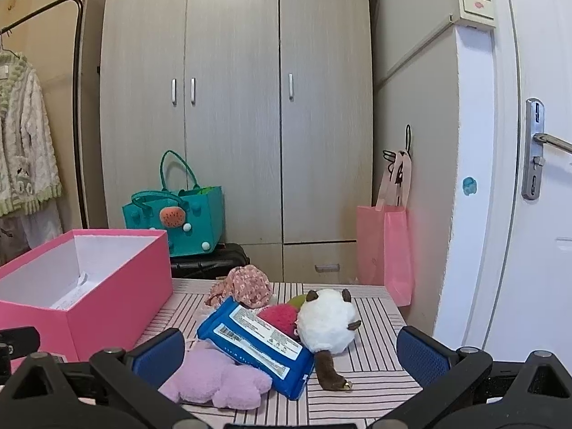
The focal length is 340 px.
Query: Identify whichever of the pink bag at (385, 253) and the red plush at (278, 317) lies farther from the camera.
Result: the pink bag
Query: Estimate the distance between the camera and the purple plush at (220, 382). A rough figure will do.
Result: 31cm
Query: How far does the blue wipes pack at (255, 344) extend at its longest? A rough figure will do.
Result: 13cm
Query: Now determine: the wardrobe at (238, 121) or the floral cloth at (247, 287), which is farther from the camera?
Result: the wardrobe
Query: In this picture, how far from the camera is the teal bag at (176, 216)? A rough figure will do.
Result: 102cm
